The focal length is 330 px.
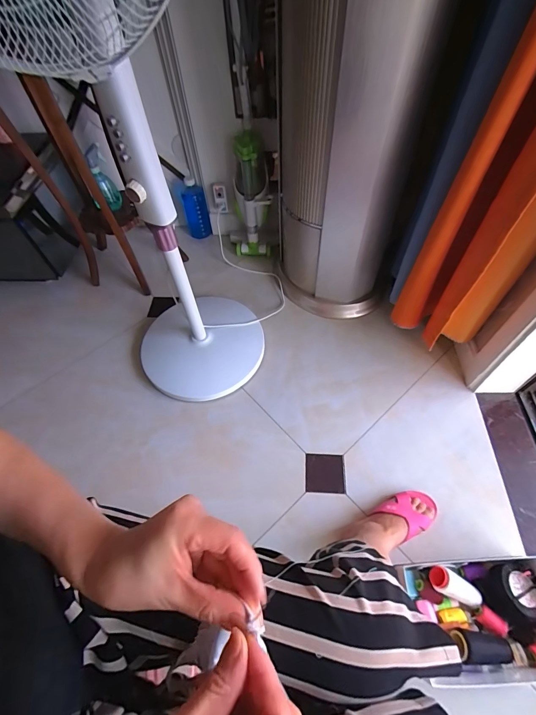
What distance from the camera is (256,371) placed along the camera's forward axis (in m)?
1.01

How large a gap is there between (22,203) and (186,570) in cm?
149.3

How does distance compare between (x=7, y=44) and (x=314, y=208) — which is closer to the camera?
(x=7, y=44)

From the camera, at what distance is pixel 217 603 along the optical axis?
220 mm

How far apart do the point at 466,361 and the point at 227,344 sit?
718 mm

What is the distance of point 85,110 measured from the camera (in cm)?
106.9

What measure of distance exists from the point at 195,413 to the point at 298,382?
0.32 metres

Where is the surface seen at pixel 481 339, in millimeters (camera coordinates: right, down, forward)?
(587, -48, 913)

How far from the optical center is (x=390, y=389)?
986 millimetres

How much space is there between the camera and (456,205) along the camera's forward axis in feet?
2.25

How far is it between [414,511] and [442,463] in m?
0.16

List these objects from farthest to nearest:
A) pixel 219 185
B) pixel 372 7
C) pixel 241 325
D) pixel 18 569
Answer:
pixel 219 185 → pixel 241 325 → pixel 372 7 → pixel 18 569

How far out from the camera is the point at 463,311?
32.60 inches

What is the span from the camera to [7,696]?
0.928 feet

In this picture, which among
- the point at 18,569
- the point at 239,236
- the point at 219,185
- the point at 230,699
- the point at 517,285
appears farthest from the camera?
the point at 239,236

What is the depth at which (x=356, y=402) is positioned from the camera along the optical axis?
0.97 metres

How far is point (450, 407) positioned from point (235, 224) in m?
0.99

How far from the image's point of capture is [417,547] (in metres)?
0.79

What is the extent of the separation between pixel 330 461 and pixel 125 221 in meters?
0.98

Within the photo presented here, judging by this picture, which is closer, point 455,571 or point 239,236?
point 455,571

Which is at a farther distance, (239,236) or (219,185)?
(239,236)

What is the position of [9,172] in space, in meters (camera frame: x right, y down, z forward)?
(-0.949, -0.680, 1.219)

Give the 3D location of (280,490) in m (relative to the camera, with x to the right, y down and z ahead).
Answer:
(0.033, 0.340, 0.846)
